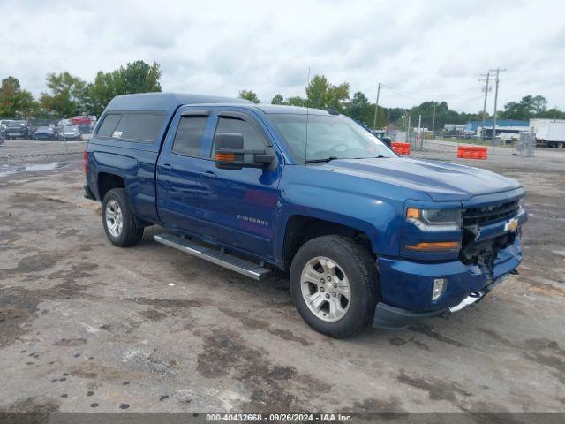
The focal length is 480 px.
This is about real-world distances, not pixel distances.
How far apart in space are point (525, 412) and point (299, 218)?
2.15 m

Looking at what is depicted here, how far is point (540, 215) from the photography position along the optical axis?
9500 mm

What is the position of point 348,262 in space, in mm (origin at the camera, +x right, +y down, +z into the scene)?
(506, 391, 3730)

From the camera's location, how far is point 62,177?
14.0 m

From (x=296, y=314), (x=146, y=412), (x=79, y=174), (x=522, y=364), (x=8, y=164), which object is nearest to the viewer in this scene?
(x=146, y=412)

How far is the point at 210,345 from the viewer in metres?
3.87

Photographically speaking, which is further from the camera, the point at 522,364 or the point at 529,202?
the point at 529,202

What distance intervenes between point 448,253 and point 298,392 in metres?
1.47

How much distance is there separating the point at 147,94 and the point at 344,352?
14.3 feet

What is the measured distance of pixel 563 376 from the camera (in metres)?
3.55

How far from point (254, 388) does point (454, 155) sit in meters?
31.0

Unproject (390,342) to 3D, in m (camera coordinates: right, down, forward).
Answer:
(0.90, 1.08, 4.04)

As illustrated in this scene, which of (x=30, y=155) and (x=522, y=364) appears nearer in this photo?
(x=522, y=364)

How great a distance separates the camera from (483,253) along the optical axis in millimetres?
3926

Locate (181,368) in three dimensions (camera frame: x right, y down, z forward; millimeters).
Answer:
(-733, 1136, 3514)

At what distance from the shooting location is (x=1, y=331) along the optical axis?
405 cm

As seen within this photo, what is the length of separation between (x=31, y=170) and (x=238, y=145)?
560 inches

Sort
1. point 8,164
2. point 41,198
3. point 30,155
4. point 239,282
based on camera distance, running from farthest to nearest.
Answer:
point 30,155, point 8,164, point 41,198, point 239,282

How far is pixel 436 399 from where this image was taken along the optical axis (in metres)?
3.21

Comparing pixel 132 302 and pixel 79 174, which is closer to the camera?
pixel 132 302

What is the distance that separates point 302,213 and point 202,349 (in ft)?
4.42

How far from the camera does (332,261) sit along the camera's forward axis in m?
3.87

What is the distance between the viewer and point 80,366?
139 inches
